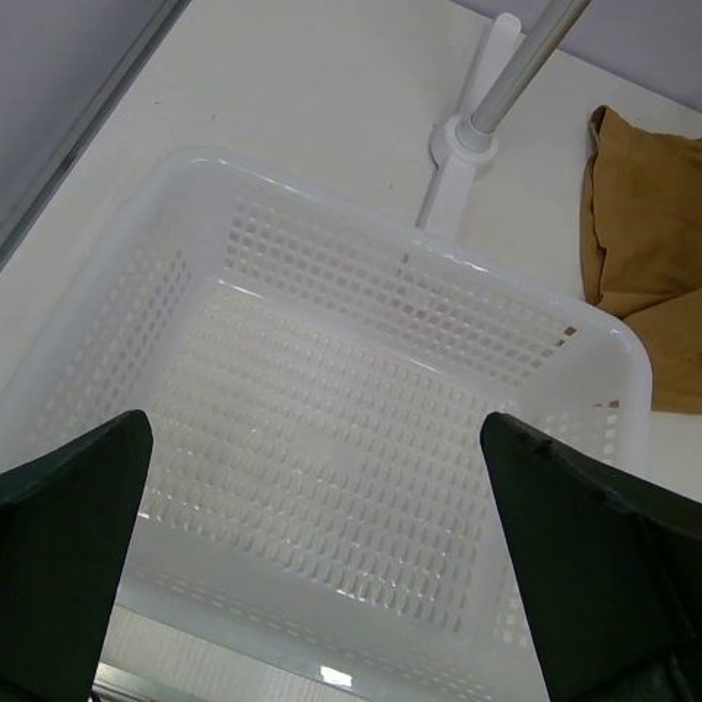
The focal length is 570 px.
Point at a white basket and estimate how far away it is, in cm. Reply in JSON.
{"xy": [318, 357], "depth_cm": 43.6}
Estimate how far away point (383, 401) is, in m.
0.434
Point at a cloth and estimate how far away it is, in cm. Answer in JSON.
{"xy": [685, 218], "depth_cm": 57.3}
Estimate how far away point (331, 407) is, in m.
0.424
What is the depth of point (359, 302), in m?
0.422
